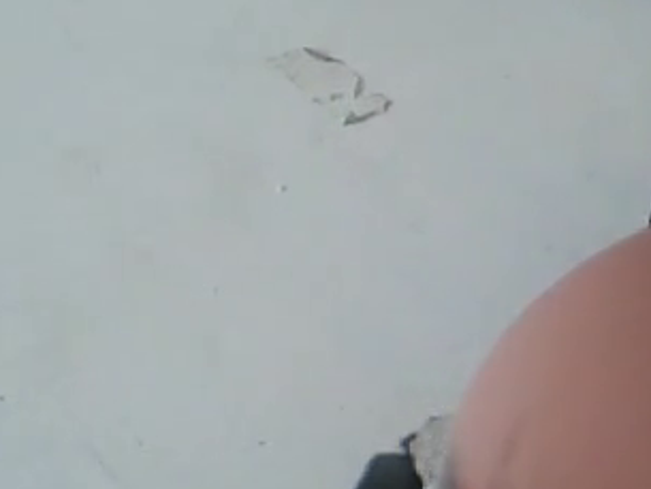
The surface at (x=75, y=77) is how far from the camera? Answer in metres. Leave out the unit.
0.429
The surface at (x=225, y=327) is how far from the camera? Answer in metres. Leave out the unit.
0.350
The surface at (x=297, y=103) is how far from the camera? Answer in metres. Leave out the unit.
0.411
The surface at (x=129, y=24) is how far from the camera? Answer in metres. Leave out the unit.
0.446
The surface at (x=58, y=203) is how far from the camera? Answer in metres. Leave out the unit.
0.389
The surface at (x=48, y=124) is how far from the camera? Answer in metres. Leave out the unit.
0.414
